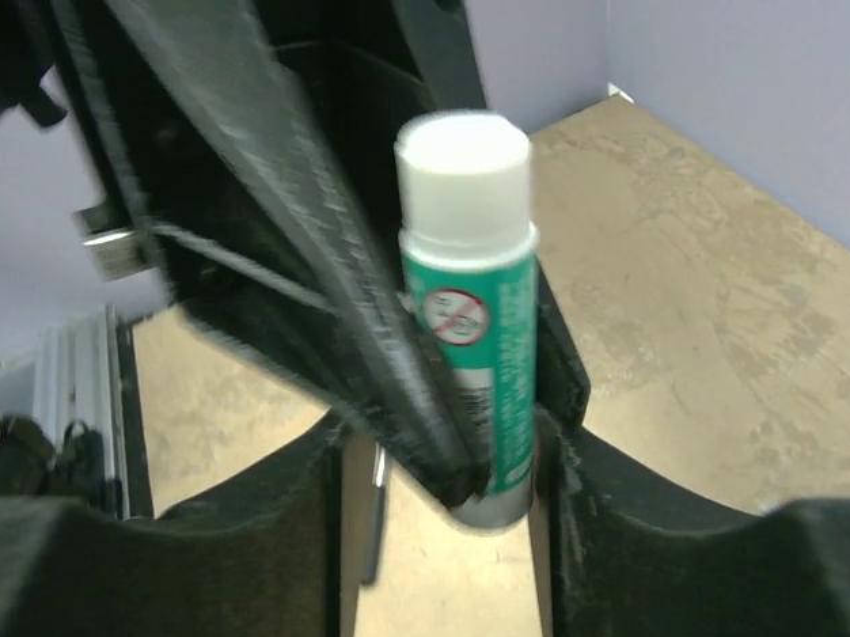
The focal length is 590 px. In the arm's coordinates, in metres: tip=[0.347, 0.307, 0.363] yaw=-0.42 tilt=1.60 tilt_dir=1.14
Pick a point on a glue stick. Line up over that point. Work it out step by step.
Glue stick: pixel (469, 238)
Where the gripper would land: (446, 438)
Gap right in the image ≈ 0.019 m
Gap up in the image ≈ -0.020 m (measured in the arm's xy plane; from this camera angle, the point appears above the landing spot)
Image right, in the arm's axes = (cos(yaw), sin(yaw)) = (cos(-0.42), sin(-0.42)) = (0.913, -0.408)
Image up, in the arm's axes = (-sin(yaw), cos(yaw)) = (0.408, 0.913)
Move = gap right × image right + gap up × image up = 0.019 × (0.913, -0.408) + (-0.020) × (0.408, 0.913) = (0.009, -0.026) m
Target = tip + move = (0.347, 0.307) + (0.009, -0.026) = (0.356, 0.281) m
Length of the move = √(0.009² + (-0.026)²) = 0.028 m
Lined up before moving (within 0.02 m)? 0.028 ≥ 0.02, so no
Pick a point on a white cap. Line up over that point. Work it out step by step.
White cap: pixel (460, 148)
Where the gripper would land: (446, 438)
Gap right in the image ≈ 0.020 m
Gap up in the image ≈ -0.014 m (measured in the arm's xy plane; from this camera angle, the point appears above the landing spot)
Image right, in the arm's axes = (cos(yaw), sin(yaw)) = (cos(-0.42), sin(-0.42)) = (0.913, -0.408)
Image up, in the arm's axes = (-sin(yaw), cos(yaw)) = (0.408, 0.913)
Move = gap right × image right + gap up × image up = 0.020 × (0.913, -0.408) + (-0.014) × (0.408, 0.913) = (0.013, -0.021) m
Target = tip + move = (0.347, 0.307) + (0.013, -0.021) = (0.360, 0.286) m
Length of the move = √(0.013² + (-0.021)²) = 0.025 m
Lined up before moving (within 0.02 m)? 0.025 ≥ 0.02, so no
